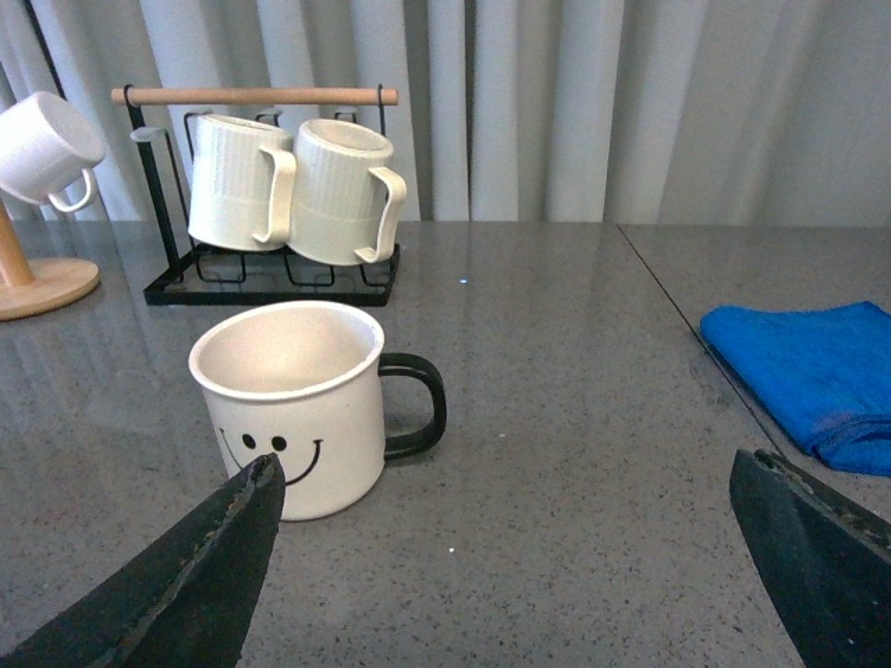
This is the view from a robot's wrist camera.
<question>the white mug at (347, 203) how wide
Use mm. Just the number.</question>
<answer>88</answer>
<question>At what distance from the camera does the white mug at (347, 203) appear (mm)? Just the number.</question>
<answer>435</answer>
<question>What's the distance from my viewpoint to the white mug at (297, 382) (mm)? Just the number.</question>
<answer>332</answer>
